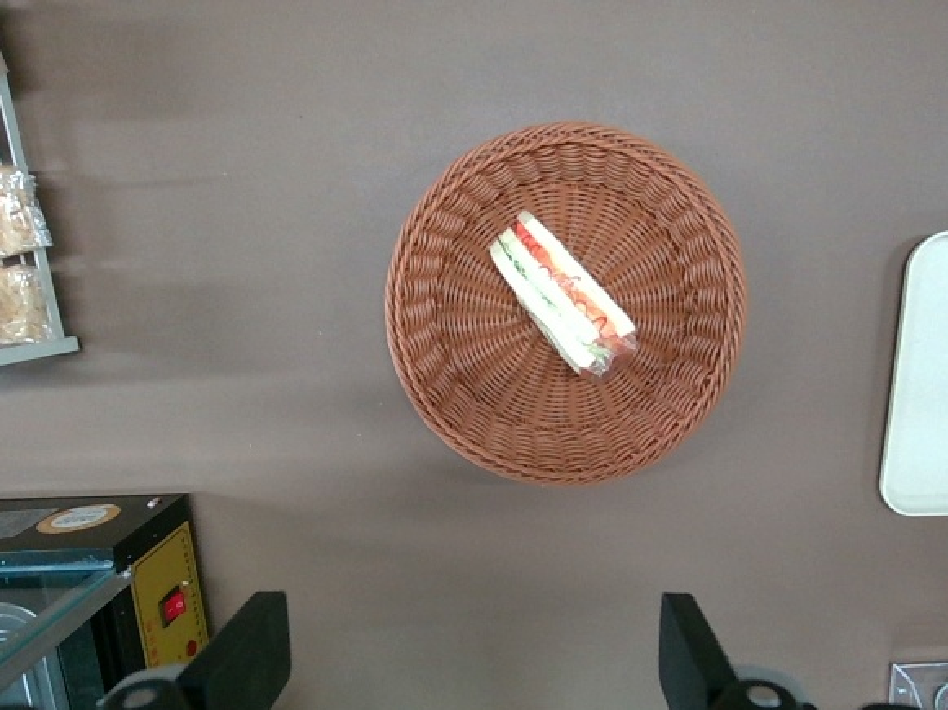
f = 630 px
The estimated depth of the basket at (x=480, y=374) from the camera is 56.5 centimeters.
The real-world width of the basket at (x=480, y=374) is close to 28.9 centimeters.
